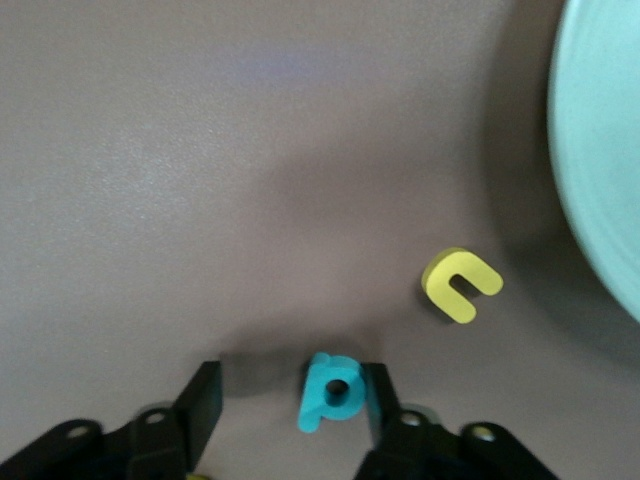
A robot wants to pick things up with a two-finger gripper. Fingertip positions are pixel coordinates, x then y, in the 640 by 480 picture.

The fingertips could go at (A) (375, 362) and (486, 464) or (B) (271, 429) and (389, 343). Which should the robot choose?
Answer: B

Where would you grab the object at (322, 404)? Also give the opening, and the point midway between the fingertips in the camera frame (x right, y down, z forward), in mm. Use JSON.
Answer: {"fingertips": [[276, 380], [386, 400]], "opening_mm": 45, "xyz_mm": [4, 60, 156]}

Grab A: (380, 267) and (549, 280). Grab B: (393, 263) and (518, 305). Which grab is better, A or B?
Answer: B

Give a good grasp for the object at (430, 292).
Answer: [[414, 236], [498, 323]]

